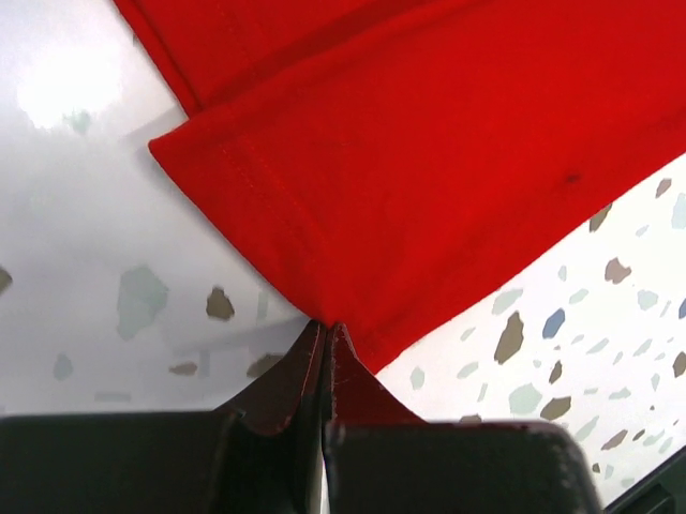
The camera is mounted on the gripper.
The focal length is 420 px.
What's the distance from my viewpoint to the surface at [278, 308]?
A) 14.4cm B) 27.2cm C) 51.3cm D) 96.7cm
A
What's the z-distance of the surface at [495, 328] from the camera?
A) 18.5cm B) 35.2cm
A
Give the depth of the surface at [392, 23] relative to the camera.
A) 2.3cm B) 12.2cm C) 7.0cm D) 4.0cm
B
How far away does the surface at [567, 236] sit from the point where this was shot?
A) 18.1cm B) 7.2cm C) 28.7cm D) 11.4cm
A
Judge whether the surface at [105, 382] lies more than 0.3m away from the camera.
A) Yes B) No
B
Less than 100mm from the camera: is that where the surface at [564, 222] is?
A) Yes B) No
B
